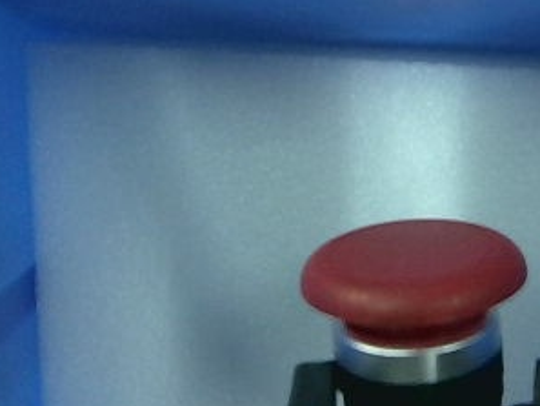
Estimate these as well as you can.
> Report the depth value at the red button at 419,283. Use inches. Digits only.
5.5
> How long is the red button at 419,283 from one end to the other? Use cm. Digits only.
3.8
